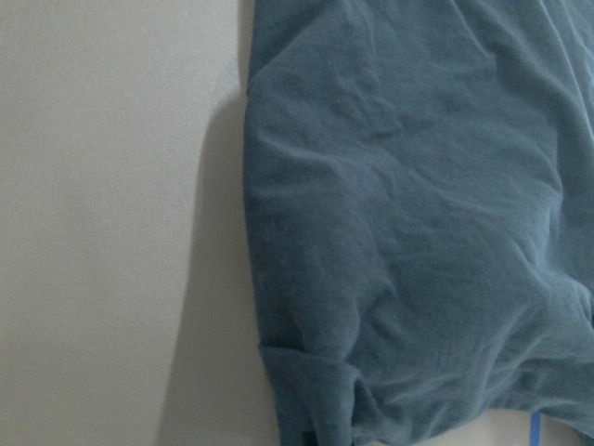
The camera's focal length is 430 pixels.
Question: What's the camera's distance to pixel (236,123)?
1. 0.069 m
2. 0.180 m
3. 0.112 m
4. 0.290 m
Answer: 2

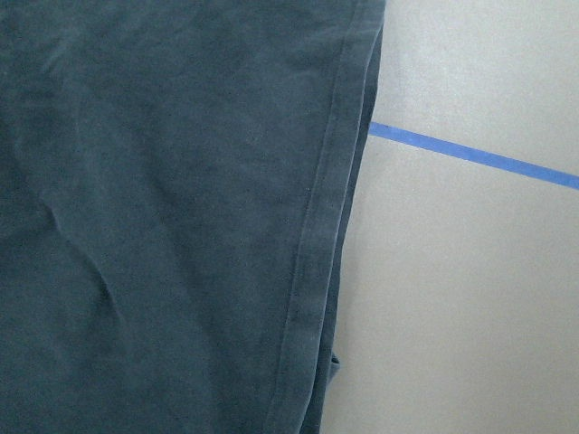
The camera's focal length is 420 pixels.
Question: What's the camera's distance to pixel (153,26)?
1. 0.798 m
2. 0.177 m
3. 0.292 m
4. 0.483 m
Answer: 3

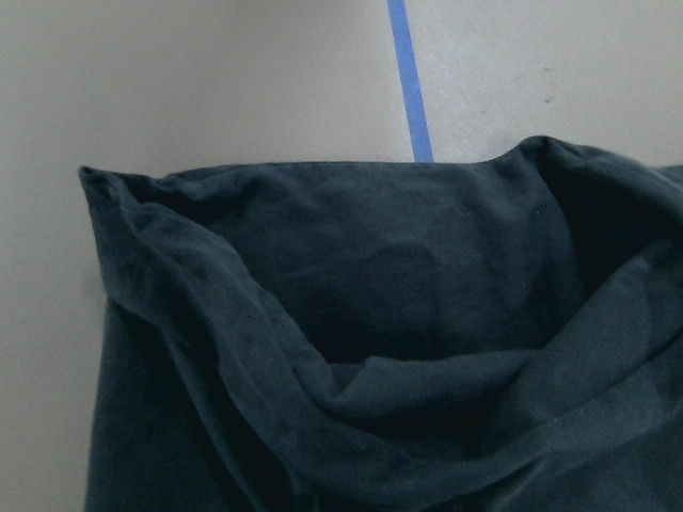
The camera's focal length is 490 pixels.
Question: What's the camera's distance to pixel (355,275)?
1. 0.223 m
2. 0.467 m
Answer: 1

